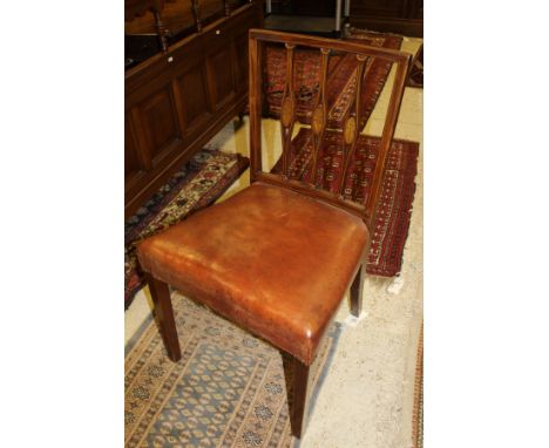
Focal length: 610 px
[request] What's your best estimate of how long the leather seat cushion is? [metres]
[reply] close to 0.47 m
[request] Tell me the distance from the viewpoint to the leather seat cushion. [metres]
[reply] Approximately 1.31 m.
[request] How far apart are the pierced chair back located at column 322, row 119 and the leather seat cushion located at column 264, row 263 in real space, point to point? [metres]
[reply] They're about 0.37 m apart.
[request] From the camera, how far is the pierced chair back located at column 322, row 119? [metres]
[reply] Maybe 1.42 m.
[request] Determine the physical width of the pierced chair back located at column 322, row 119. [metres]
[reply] Maybe 0.47 m.
